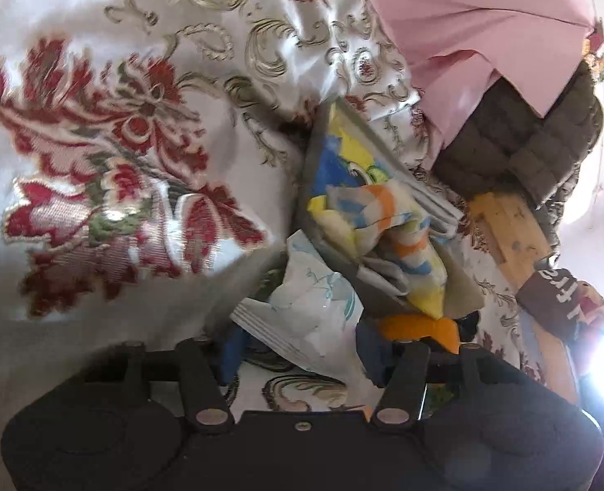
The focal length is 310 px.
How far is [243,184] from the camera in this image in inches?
8.10

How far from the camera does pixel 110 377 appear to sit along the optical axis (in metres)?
0.076

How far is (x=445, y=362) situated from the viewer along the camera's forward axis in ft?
0.280

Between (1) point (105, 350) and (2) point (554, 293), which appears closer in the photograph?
(1) point (105, 350)

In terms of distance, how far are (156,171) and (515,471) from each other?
0.424ft

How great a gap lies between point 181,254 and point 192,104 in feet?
0.437

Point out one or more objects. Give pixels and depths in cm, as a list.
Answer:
- tray (320, 163): 23.7 cm
- white tissue pack (312, 308): 13.7 cm

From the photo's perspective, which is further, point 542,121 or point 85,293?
point 542,121

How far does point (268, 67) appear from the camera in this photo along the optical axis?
27.8 centimetres

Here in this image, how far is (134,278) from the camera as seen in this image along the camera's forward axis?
0.091 meters

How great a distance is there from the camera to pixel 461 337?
27.7 cm

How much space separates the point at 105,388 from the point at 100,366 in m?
0.023

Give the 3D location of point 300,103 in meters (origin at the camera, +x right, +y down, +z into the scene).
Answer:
(-0.001, -0.160, 0.322)

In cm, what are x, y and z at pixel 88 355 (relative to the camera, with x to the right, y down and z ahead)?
(-6.7, 3.4, 7.5)

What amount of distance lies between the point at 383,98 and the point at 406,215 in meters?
0.317

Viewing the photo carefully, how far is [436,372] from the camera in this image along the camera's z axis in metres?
0.083

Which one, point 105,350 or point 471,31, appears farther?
point 471,31

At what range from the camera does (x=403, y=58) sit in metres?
0.526
